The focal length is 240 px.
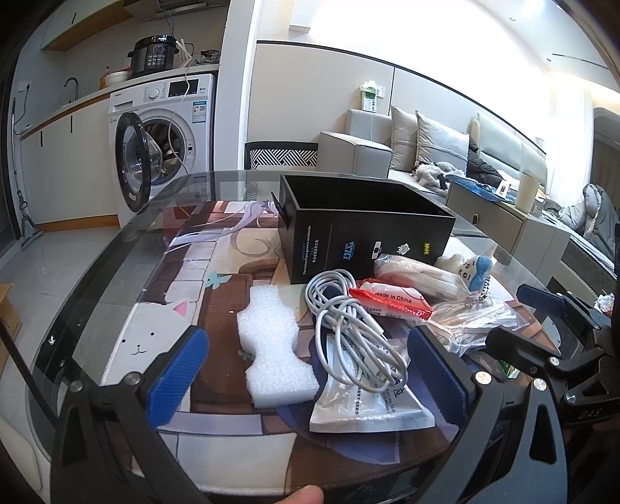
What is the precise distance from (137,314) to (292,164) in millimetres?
1672

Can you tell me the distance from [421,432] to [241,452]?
10.9cm

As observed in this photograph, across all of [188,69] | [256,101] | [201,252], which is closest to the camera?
[201,252]

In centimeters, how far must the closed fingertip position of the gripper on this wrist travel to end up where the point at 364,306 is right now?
5.5

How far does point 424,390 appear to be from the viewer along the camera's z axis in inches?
5.28

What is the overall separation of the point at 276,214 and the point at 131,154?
112.6cm

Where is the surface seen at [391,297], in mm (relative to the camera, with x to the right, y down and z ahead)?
(61, 29, 164)

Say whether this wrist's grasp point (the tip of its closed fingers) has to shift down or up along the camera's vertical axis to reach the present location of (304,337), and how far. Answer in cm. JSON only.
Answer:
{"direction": "down", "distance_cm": 2.5}

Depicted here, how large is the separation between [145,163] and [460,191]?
4.162ft

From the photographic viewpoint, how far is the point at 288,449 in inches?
3.90

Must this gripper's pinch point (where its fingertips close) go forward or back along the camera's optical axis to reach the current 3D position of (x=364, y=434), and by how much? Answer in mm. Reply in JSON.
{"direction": "back", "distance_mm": 21}

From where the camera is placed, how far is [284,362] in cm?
12.7

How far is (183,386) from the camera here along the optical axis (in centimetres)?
7.3

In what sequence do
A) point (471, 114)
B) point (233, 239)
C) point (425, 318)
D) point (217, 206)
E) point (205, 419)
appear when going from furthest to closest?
point (471, 114) > point (217, 206) > point (233, 239) > point (425, 318) > point (205, 419)

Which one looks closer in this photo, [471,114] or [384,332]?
[384,332]

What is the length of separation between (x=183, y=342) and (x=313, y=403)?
0.088 m

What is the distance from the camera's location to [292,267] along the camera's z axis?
218 millimetres

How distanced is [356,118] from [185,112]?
1.121m

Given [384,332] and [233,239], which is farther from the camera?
[233,239]

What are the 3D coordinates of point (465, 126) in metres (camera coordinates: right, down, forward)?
(1.468, -1.227, 1.605)

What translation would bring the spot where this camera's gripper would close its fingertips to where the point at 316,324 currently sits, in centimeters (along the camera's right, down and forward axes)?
(0.6, 0.8, 2.0)

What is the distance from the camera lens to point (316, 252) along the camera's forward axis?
21.7 centimetres

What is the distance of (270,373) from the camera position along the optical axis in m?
0.120

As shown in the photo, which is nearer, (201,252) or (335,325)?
(335,325)

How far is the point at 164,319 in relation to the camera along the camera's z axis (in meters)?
0.165

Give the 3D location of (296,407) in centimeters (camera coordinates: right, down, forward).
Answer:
(-0.7, 9.0, 12.3)

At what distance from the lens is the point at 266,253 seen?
0.871 feet
